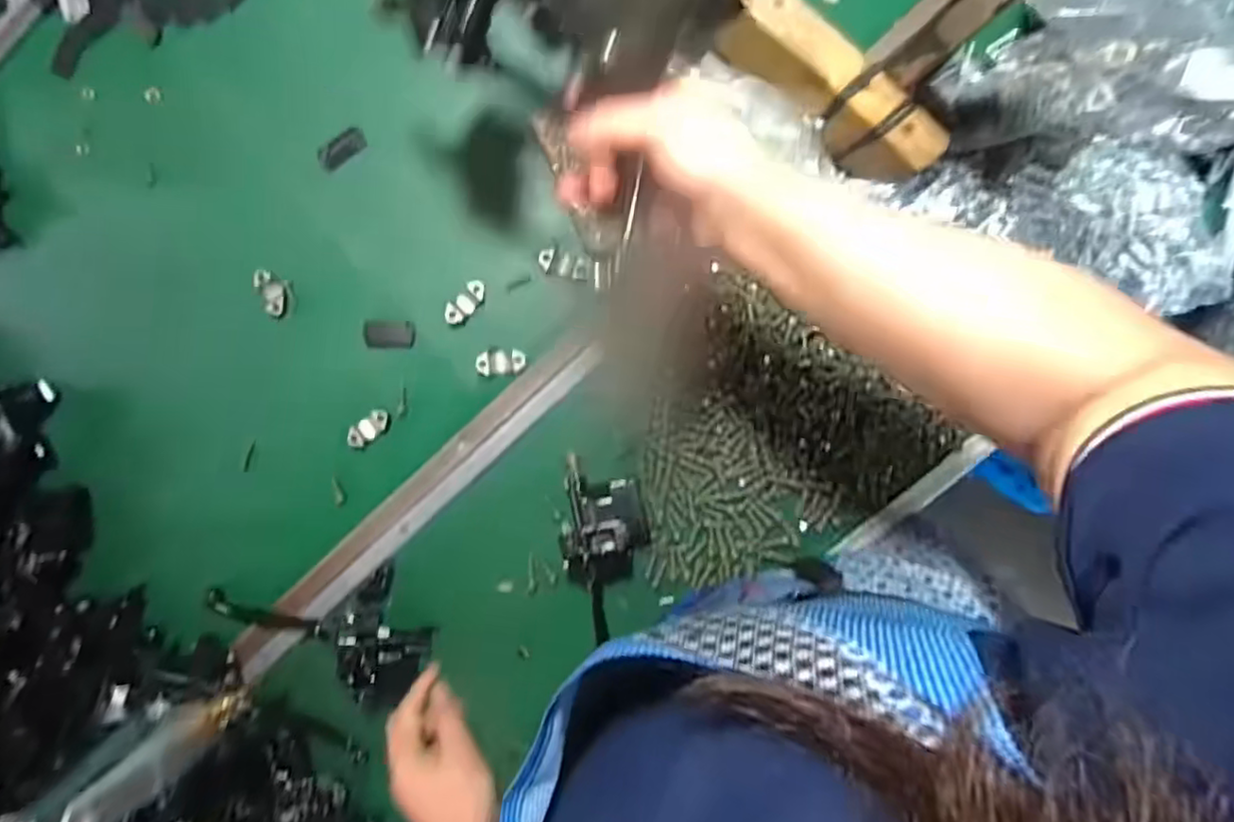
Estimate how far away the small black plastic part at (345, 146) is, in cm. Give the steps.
Edges: (319, 165), (363, 132)
Actual size ≈ 5.2 cm
Size in the image = √((363 - 319)² + (165 - 132)²) = 55 px
Focal length ≈ 640 px
Depth = focal length × actual size / size in the image = 640 × 5.2 / 55 = 60.5 cm
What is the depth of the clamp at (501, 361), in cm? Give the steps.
Edges: (474, 365), (527, 360)
Actual size ≈ 4.9 cm
Size in the image = √((527 - 474)² + (365 - 360)²) = 53 px
Depth = focal length × actual size / size in the image = 640 × 4.9 / 53 = 59.2 cm
